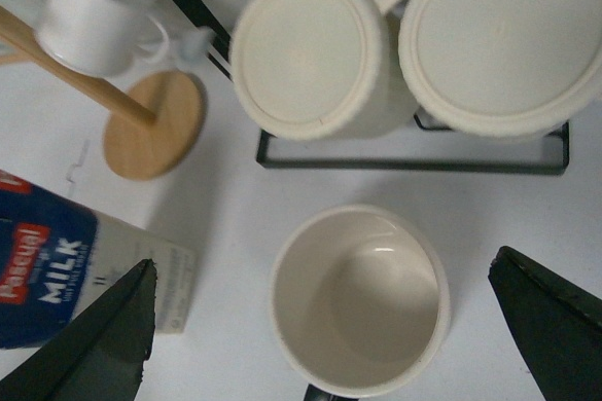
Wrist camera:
Locate any cup with one point.
(x=360, y=299)
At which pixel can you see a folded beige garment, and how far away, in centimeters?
Not in this picture.
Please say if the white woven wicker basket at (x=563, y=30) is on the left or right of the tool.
Not visible.
